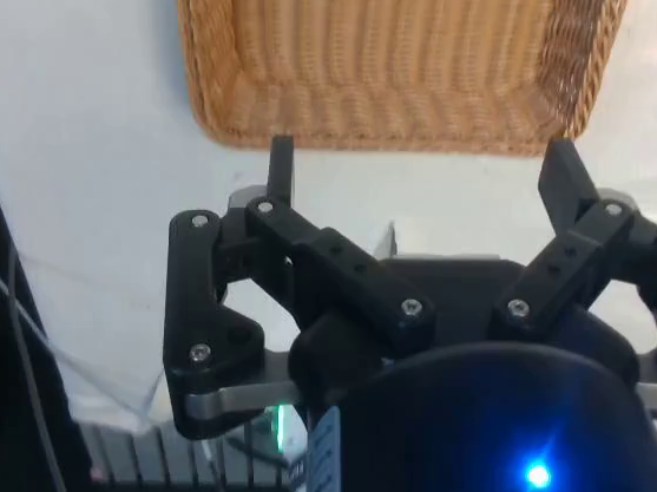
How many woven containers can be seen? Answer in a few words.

Just one

which of point (391, 122) and point (172, 491) does the camera see from farther away

Point (172, 491), by depth.

For the log: distance between the basket at (207, 83) and point (335, 33)?

Best guess: 10.6 cm.

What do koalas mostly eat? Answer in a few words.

Eucalyptus leaves

Please tell me the depth of the basket at (207, 83) as seen from the camera.

The depth is 52.4 cm.

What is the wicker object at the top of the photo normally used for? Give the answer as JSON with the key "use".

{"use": "holding or carrying things"}

How far is point (340, 70) away from point (391, 122)?

Just about 5.7 cm.

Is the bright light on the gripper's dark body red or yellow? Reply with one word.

Blue

